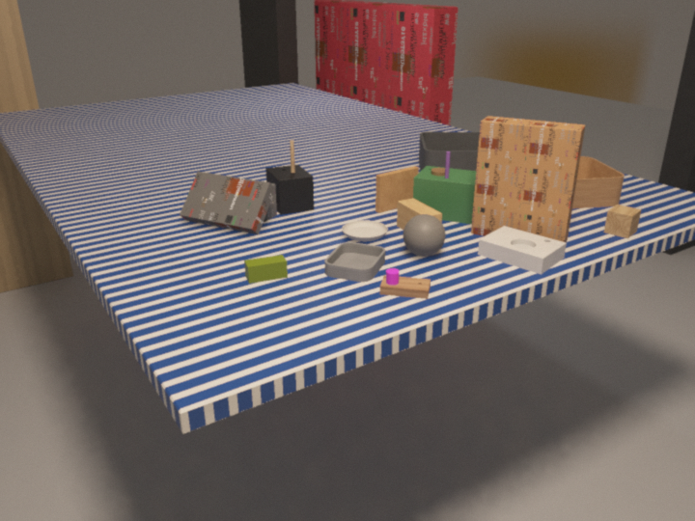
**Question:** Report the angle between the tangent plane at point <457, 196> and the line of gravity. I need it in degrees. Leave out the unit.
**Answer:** 0

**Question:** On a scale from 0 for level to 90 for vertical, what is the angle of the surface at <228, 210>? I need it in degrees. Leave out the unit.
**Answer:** 47

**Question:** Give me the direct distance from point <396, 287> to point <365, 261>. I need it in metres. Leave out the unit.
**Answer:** 0.11

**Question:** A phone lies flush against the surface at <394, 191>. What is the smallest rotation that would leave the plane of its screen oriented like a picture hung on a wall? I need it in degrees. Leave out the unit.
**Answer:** 0

